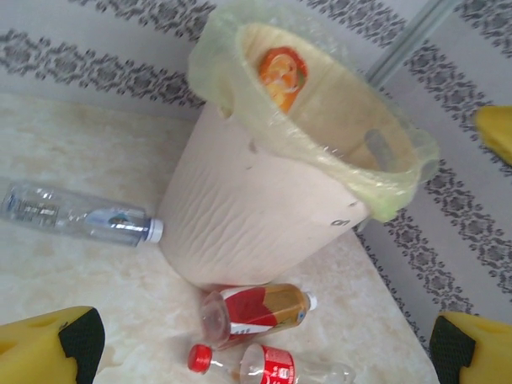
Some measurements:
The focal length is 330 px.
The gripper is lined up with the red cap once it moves 76mm to the left and 254mm down.
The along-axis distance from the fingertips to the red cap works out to 190mm.
